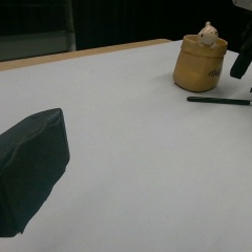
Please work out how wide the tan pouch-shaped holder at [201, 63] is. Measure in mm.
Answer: 70 millimetres.
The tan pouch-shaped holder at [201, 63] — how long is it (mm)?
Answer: 104 millimetres.
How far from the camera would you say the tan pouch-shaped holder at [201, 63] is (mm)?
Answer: 356 millimetres.
